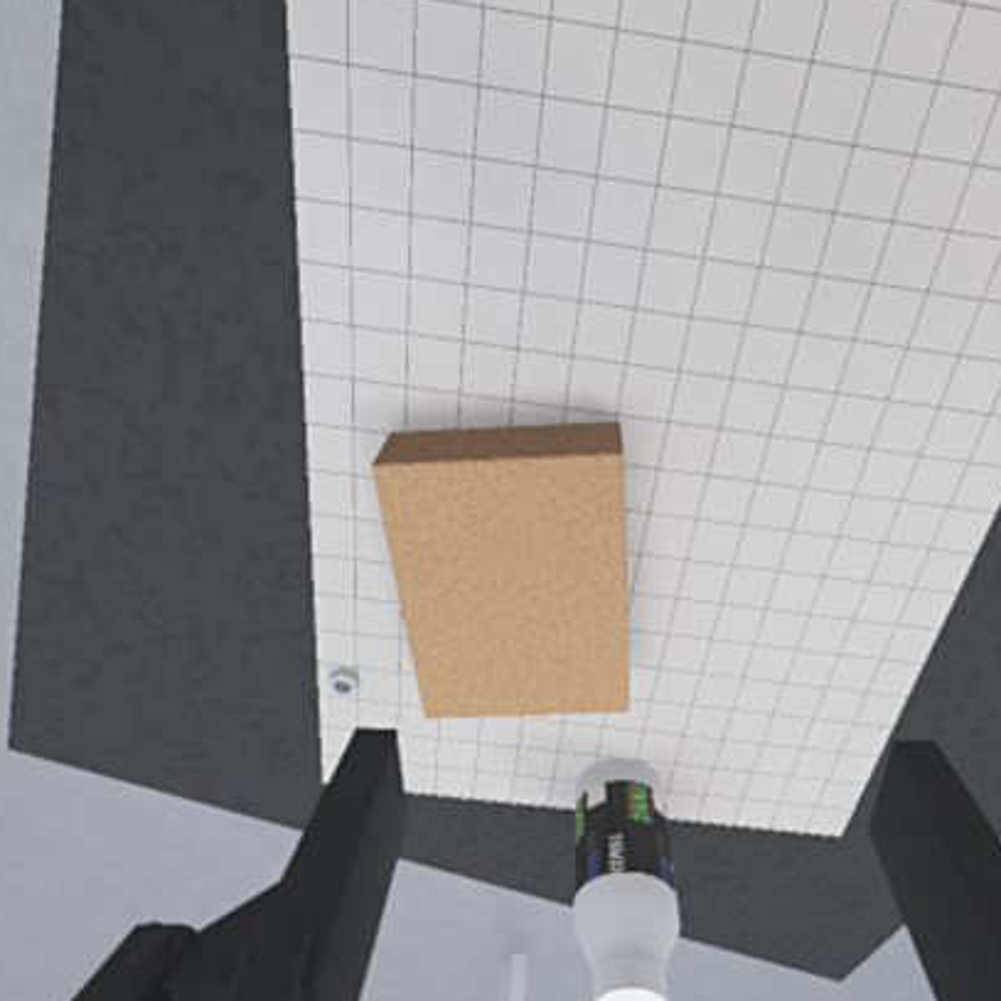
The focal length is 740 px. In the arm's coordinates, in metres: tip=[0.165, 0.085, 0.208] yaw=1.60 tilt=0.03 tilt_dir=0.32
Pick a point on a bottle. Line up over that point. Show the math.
Bottle: pixel (625, 889)
Going straight down, the gripper lands at: (609, 406)
Offset right in the picture ≈ 0.012 m
Offset up in the picture ≈ -0.191 m
Picture right, in the arm's axes = (cos(yaw), sin(yaw)) = (cos(1.60), sin(1.60)) = (-0.029, 1.000)
Picture up, in the arm's axes = (-sin(yaw), cos(yaw)) = (-1.000, -0.029)
Move = offset right · picture right + offset up · picture up = 0.012 · (-0.029, 1.000) + (-0.191) · (-1.000, -0.029) = (0.191, 0.018) m
Goal = tip + move = (0.165, 0.085) + (0.191, 0.018) = (0.356, 0.103) m
Distance to move = √(0.191² + 0.018²) = 0.192 m
Lined up before the move (within 0.02 m)? 0.192 ≥ 0.02, so no
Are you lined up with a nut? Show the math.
Nut: pixel (343, 687)
Going straight down, the gripper lands at: (609, 406)
Offset right in the picture ≈ -0.123 m
Offset up in the picture ≈ -0.144 m
Picture right, in the arm's axes = (cos(yaw), sin(yaw)) = (cos(1.60), sin(1.60)) = (-0.029, 1.000)
Picture up, in the arm's axes = (-sin(yaw), cos(yaw)) = (-1.000, -0.029)
Move = offset right · picture right + offset up · picture up = -0.123 · (-0.029, 1.000) + (-0.144) · (-1.000, -0.029) = (0.148, -0.119) m
Goal = tip + move = (0.165, 0.085) + (0.148, -0.119) = (0.313, -0.034) m
Distance to move = √(0.148² + (-0.119)²) = 0.190 m
Lined up (within 0.02 m)? 0.190 ≥ 0.02, so no
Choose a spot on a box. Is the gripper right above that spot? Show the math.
Box: pixel (510, 566)
Going straight down, the gripper lands at: (609, 406)
Offset right in the picture ≈ -0.038 m
Offset up in the picture ≈ -0.054 m
Picture right, in the arm's axes = (cos(yaw), sin(yaw)) = (cos(1.60), sin(1.60)) = (-0.029, 1.000)
Picture up, in the arm's axes = (-sin(yaw), cos(yaw)) = (-1.000, -0.029)
Move = offset right · picture right + offset up · picture up = -0.038 · (-0.029, 1.000) + (-0.054) · (-1.000, -0.029) = (0.055, -0.036) m
Goal = tip + move = (0.165, 0.085) + (0.055, -0.036) = (0.220, 0.049) m
Distance to move = √(0.055² + (-0.036)²) = 0.066 m
Lined up (within 0.02 m)? 0.066 ≥ 0.02, so no
